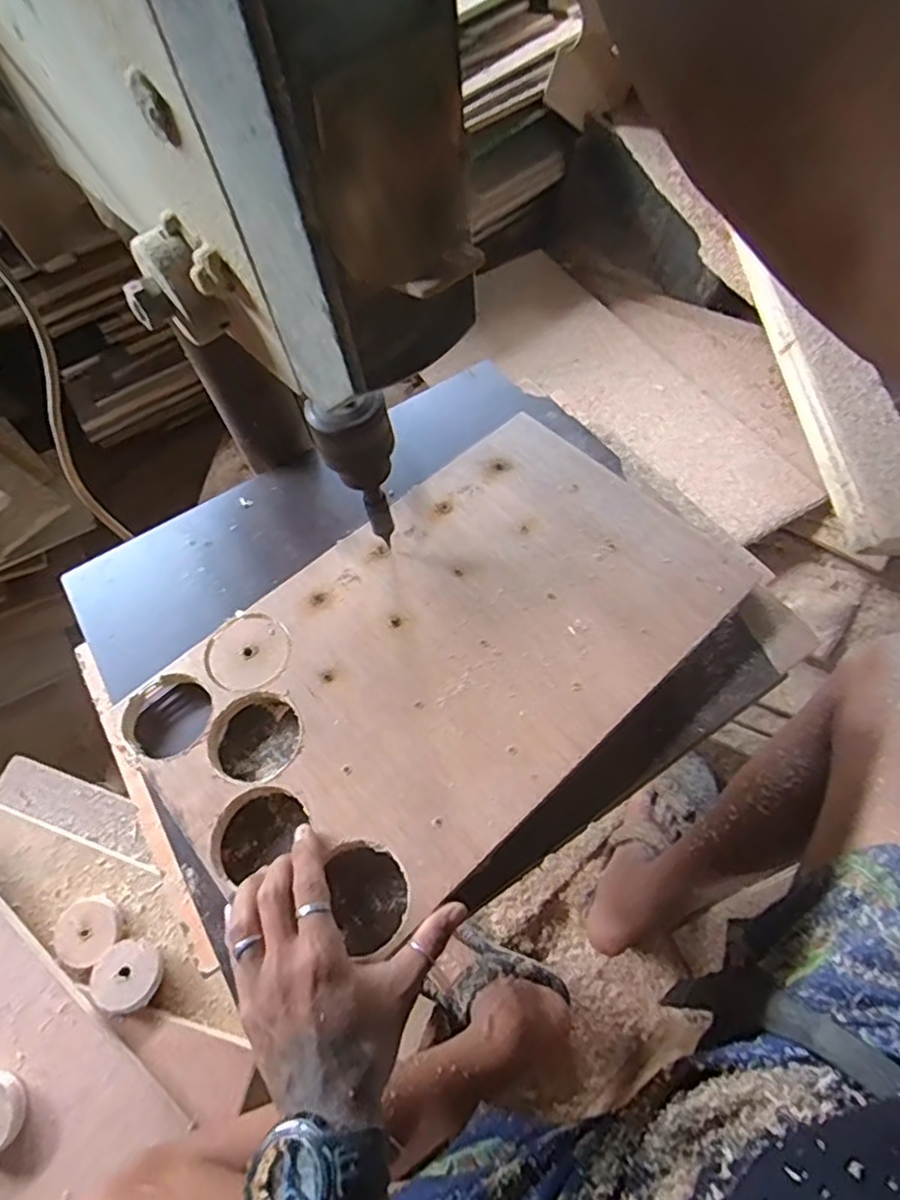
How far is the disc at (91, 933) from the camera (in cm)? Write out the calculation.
Endpoints: (58, 961), (115, 905)
True span ~ 8.2 cm
Span in the image = sqrt((115 - 58)**2 + (961 - 905)**2) = 80 px
Focal length ~ 620 px
Distance = focal length * true span / span in the image = 620 * 8.2 / 80 = 63.5 cm
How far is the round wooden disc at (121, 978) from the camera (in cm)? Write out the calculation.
Endpoints: (126, 939), (126, 1016)
True span ~ 7.7 cm
Span in the image = 1016 - 939 = 77 px
Distance = focal length * true span / span in the image = 620 * 7.7 / 77 = 62.0 cm
